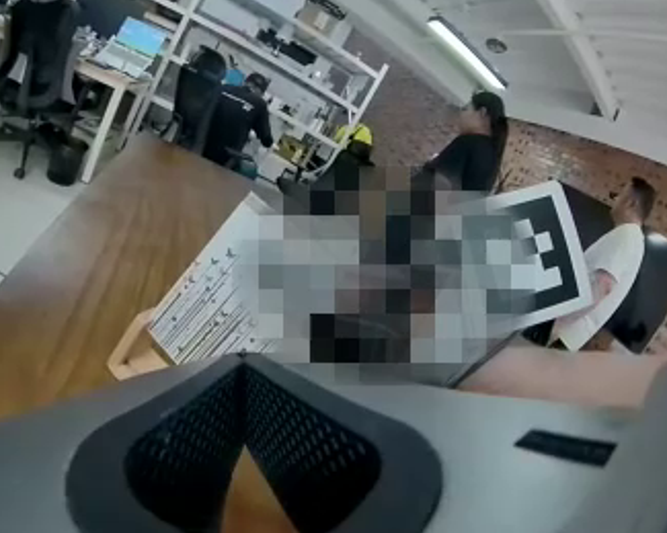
Checking: how far is pixel <234, 224> from my camera right now? Answer: The depth of pixel <234, 224> is 21.8 cm.
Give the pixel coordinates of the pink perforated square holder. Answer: I can't tell, because I don't see any pink perforated square holder.
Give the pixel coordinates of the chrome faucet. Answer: I don't see a chrome faucet.
For this image, determine the depth of the small light wooden holder. Answer: The small light wooden holder has a depth from the camera of 22.5 cm.
